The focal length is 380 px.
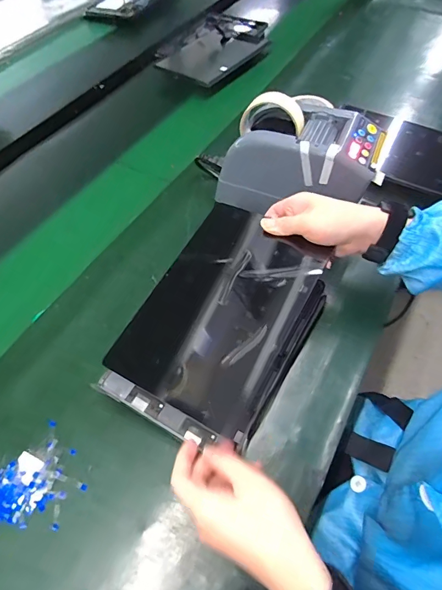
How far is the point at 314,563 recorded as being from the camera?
0.283m

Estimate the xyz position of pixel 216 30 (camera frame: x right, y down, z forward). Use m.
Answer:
(-0.010, -0.610, 0.883)

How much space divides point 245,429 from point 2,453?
0.259 meters

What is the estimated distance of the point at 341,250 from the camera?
0.447 m

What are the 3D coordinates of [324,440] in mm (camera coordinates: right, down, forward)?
(111, 156, 413)

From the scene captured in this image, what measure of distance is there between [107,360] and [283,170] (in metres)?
0.328

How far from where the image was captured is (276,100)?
486mm

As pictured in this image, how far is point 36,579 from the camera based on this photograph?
34.3 cm

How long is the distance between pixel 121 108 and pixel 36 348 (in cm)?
56.8

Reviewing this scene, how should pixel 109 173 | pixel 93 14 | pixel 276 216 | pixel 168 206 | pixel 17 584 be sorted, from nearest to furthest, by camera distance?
pixel 17 584, pixel 276 216, pixel 168 206, pixel 109 173, pixel 93 14

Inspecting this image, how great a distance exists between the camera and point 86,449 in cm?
40.5

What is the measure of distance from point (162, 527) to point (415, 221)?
402 millimetres

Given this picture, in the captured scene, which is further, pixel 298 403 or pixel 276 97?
pixel 276 97

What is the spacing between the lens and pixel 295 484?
0.384m

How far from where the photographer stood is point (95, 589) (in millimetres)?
339

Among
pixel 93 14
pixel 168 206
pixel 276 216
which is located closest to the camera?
pixel 276 216

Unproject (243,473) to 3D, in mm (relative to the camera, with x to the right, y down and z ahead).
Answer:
(19, 149, 320)

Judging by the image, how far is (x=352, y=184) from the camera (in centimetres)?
48.2

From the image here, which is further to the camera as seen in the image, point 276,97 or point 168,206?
point 168,206

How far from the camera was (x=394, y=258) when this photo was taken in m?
0.426

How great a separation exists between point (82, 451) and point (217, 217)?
0.313 meters

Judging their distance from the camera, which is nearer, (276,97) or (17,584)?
(17,584)

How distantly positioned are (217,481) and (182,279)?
0.220 m
